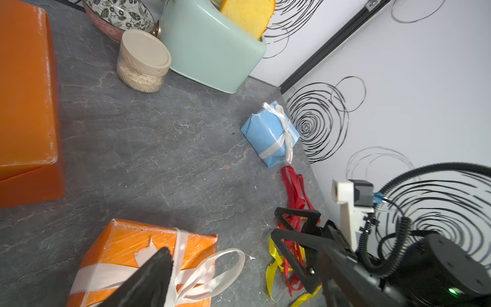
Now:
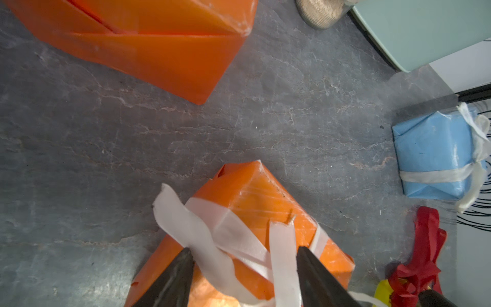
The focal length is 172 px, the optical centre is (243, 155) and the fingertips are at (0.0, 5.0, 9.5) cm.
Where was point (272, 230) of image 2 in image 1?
[137, 257]
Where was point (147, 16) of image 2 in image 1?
out of view
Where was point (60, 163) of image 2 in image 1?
out of view
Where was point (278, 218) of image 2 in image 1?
[142, 246]
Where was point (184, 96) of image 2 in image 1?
[39, 200]
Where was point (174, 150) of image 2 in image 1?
[47, 246]
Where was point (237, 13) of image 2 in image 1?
[41, 155]
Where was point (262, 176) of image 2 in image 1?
[118, 228]
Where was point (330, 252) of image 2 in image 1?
[193, 241]
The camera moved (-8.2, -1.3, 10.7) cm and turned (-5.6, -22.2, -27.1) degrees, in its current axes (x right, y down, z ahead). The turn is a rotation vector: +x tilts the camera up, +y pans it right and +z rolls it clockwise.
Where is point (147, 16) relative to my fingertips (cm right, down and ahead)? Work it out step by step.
Match in image 1: out of view, so can't triangulate
Depth by eye ≈ 8.7 cm
Right of the camera ≈ -4.9 cm
Down from the camera ≈ -6.6 cm
From the fingertips = (right, down, depth) − fingertips = (-4.9, -6.6, 8.7) − (0.0, 5.0, 9.5) = (-4.9, -11.6, -0.8) cm
If I closed now, would that point be between the fingertips? no
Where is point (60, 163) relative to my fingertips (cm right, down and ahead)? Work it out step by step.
Match in image 1: out of view, so can't triangulate
Depth by eye ≈ 13.5 cm
Right of the camera = (x − centre x) × depth / focal length = (60 − 243) × 13.5 / 172 = -14.4 cm
Down from the camera = (y − centre y) × depth / focal length = (163 − 155) × 13.5 / 172 = 0.6 cm
From the fingertips = (right, down, depth) − fingertips = (-14.4, 0.6, 13.5) − (0.0, 5.0, 9.5) = (-14.4, -4.4, 4.0) cm
If I closed now, would that point be between the fingertips? no
